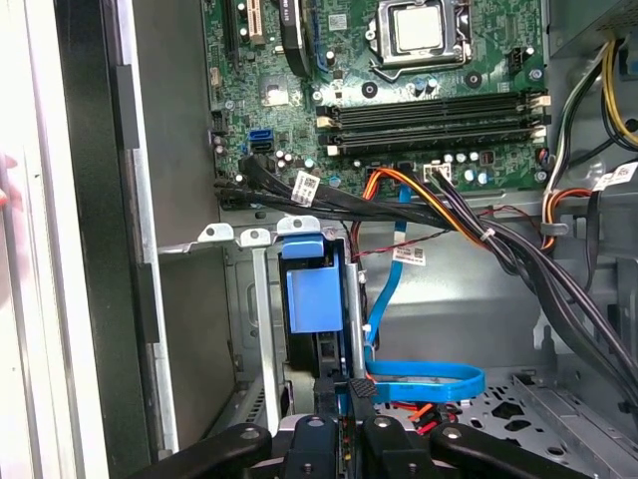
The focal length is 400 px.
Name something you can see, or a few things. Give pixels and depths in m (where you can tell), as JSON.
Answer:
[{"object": "blue cable", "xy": [429, 379]}, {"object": "disk", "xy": [315, 299], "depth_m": 0.163}]

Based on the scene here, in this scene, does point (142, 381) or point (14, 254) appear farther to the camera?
point (14, 254)

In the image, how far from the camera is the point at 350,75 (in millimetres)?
293

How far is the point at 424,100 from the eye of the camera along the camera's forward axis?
28.5cm

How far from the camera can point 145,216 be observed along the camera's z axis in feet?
0.506

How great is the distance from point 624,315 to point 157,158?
32.3cm

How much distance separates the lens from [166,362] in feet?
0.522

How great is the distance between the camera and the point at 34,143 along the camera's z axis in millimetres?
334

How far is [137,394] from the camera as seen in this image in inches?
6.03

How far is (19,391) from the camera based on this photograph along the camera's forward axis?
35.1 centimetres

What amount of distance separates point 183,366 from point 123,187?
115 millimetres

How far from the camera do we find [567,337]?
19.3 cm

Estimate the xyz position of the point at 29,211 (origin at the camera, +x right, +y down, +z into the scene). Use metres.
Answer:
(-0.250, -0.030, 0.339)

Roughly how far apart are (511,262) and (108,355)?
0.711 feet

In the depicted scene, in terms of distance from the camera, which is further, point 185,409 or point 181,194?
point 181,194

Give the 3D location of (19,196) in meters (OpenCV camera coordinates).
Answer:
(-0.258, -0.043, 0.338)

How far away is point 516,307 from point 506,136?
0.440 feet

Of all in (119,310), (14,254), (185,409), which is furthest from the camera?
(14,254)
